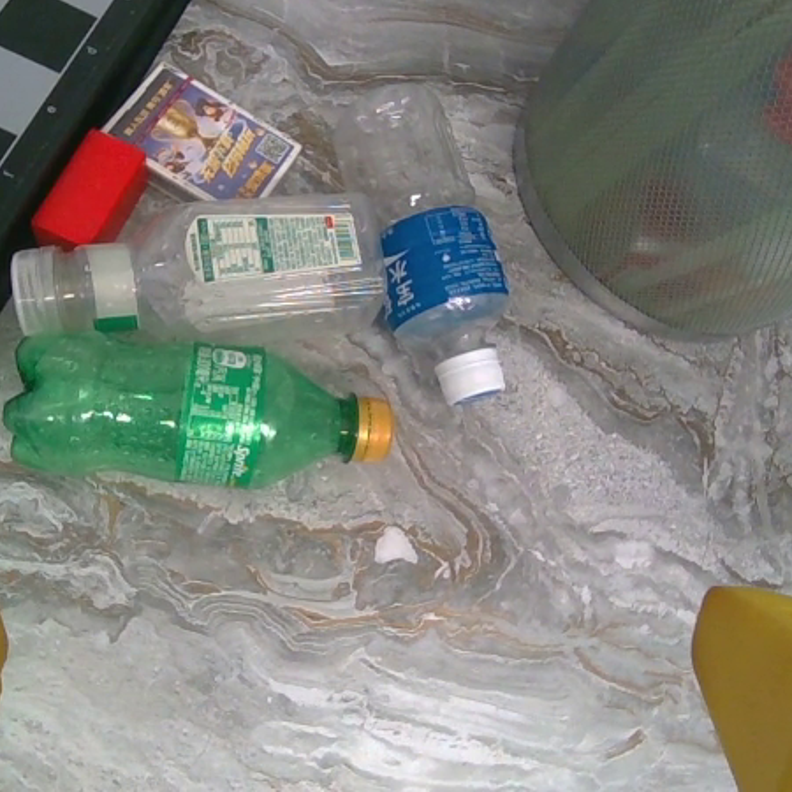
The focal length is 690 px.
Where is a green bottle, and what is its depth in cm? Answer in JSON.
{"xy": [189, 412], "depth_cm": 27.3}
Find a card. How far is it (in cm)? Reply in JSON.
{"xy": [201, 132], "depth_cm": 36.2}
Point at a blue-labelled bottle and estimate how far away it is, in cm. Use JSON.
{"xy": [442, 264], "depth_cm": 32.0}
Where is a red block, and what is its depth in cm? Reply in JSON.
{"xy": [90, 187], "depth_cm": 32.6}
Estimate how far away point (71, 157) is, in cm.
32.9
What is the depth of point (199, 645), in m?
0.304
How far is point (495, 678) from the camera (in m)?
0.330
